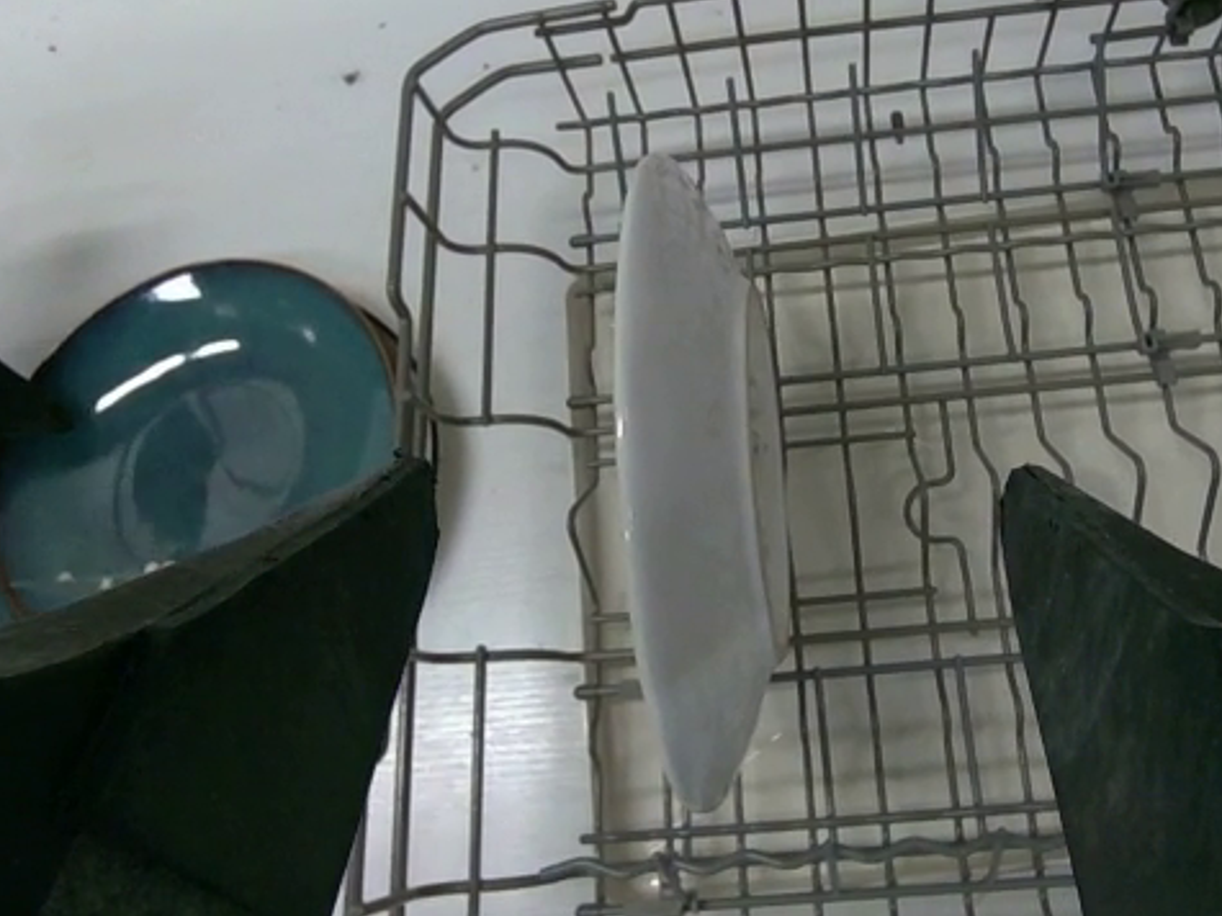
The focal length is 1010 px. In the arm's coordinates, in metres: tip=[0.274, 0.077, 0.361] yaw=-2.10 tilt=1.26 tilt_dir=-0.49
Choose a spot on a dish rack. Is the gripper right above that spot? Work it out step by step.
Dish rack: at (1133, 217)
Spot straight below the gripper: (839, 672)
Gap right in the image ≈ 0.146 m
Gap up in the image ≈ 0.206 m
Image right, in the arm's axes = (cos(yaw), sin(yaw)) = (cos(-2.10), sin(-2.10)) = (-0.505, -0.863)
Image up, in the arm's axes = (-sin(yaw), cos(yaw)) = (0.863, -0.505)
Move = gap right × image right + gap up × image up = 0.146 × (-0.505, -0.863) + 0.206 × (0.863, -0.505) = (0.104, -0.230) m
Goal = tip + move = (0.274, 0.077) + (0.104, -0.230) = (0.378, -0.153) m
Length of the move = √(0.104² + (-0.230)²) = 0.252 m
Lined up (within 0.02 m)? 0.252 ≥ 0.02, so no
